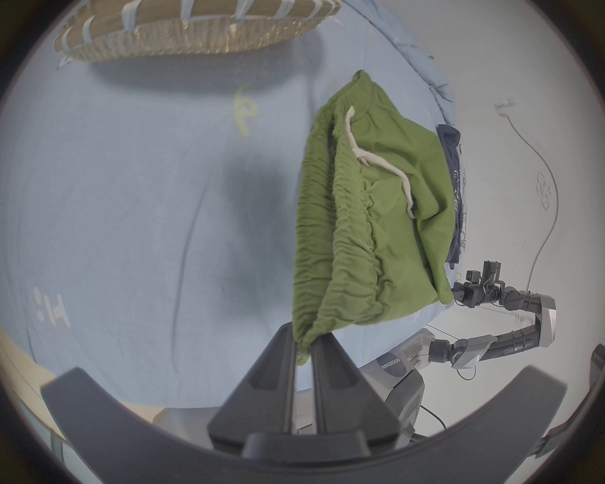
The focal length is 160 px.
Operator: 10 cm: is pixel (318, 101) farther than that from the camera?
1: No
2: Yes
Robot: 2
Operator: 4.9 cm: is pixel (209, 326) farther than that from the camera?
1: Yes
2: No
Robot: 1
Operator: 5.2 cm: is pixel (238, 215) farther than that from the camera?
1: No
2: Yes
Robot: 2
